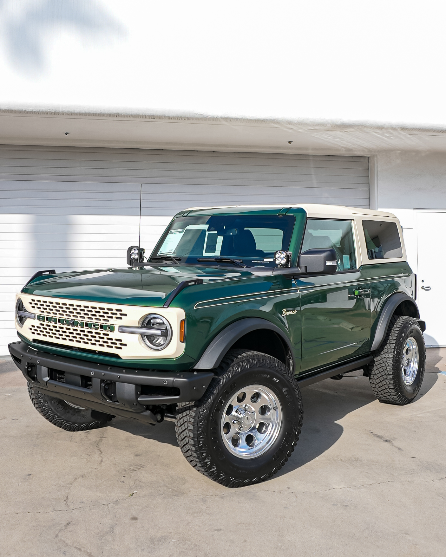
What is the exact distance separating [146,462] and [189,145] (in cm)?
577

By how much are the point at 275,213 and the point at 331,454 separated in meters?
2.00

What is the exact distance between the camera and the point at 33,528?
9.54 feet

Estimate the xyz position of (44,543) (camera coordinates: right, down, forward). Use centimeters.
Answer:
(-96, 143, 276)

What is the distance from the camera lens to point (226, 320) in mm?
3348

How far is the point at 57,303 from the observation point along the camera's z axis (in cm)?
351

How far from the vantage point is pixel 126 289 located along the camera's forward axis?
3314 millimetres

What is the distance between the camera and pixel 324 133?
7.59 metres

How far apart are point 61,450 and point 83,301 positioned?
147 centimetres

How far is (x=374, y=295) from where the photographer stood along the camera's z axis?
4.91 m

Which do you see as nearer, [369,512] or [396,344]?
[369,512]

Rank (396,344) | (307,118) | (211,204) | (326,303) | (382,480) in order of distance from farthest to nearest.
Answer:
(211,204), (307,118), (396,344), (326,303), (382,480)

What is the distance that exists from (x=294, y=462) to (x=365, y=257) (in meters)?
2.12

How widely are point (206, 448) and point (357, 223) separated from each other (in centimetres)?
279

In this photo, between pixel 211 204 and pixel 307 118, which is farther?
pixel 211 204

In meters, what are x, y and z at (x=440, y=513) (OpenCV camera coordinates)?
(1.32, 1.43, 3.10)

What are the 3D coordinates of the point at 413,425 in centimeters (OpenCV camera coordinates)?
(176, 136, 473)

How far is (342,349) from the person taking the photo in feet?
14.6

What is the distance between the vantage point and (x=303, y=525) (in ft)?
9.68

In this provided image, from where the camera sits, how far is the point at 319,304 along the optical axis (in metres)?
4.17

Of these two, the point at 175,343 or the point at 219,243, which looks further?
the point at 219,243

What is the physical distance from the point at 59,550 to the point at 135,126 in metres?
5.86

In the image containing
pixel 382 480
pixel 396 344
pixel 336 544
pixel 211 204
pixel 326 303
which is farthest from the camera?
pixel 211 204
